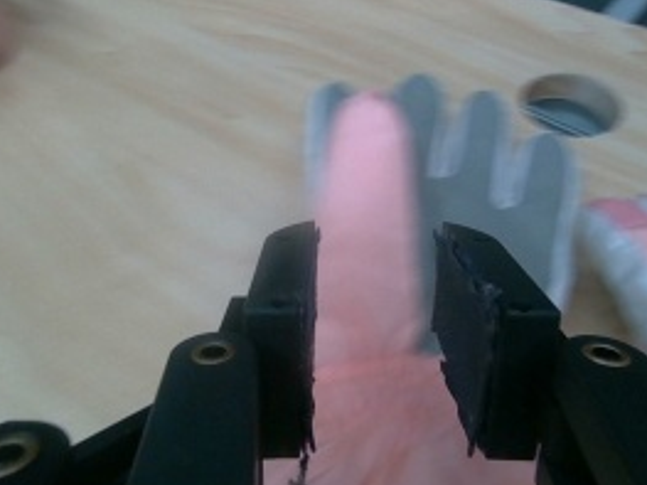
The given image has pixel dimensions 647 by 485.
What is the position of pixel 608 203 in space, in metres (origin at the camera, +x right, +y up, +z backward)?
(0.100, 0.014, -0.187)

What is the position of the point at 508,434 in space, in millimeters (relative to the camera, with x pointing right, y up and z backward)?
(27, -28, -78)

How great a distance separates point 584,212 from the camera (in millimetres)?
189

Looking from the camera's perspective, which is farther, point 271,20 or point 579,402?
point 271,20

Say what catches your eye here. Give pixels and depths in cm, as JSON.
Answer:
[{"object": "pink glove", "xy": [362, 185], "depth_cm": 18.2}]

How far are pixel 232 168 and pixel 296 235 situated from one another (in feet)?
0.567

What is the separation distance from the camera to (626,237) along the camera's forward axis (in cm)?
17.1

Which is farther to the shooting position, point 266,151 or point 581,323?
point 266,151

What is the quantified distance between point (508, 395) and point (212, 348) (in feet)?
0.138

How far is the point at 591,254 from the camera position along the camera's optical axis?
180 mm

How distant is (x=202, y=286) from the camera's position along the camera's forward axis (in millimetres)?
224

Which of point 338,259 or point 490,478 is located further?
point 338,259

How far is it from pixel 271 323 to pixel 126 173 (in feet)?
0.713

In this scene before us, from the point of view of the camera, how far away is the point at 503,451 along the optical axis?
79 mm

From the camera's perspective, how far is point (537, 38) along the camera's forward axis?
309 mm

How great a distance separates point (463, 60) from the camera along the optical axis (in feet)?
0.990

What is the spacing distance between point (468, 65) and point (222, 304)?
192 mm

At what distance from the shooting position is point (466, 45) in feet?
1.015
